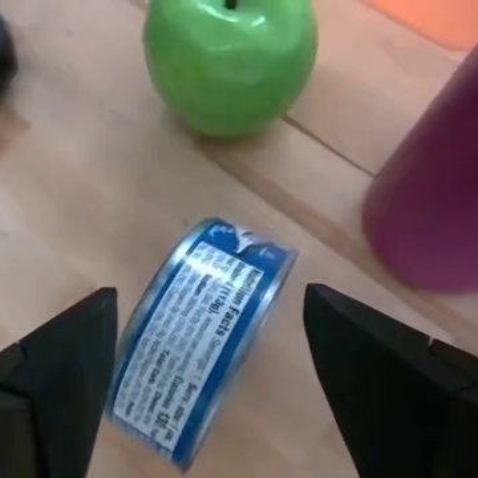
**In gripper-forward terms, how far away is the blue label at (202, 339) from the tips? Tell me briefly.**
Something like 6 mm.

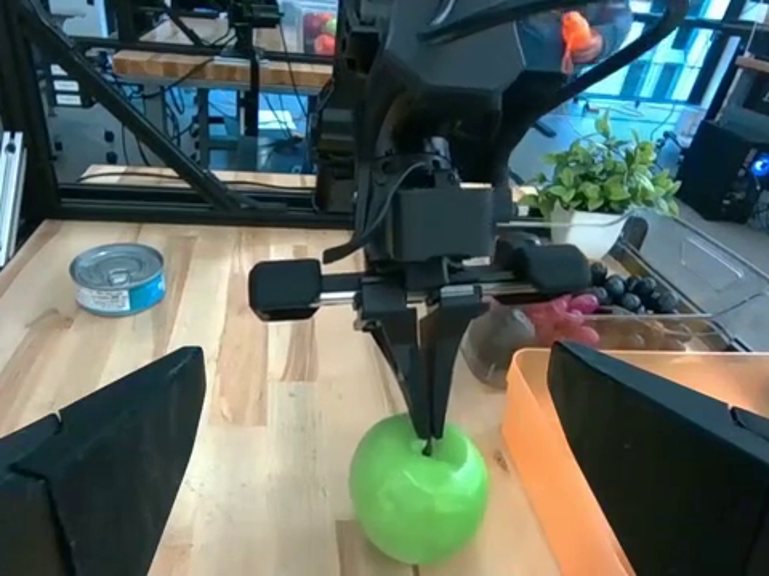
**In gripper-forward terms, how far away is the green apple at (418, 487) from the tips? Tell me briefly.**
Something like 131 mm.

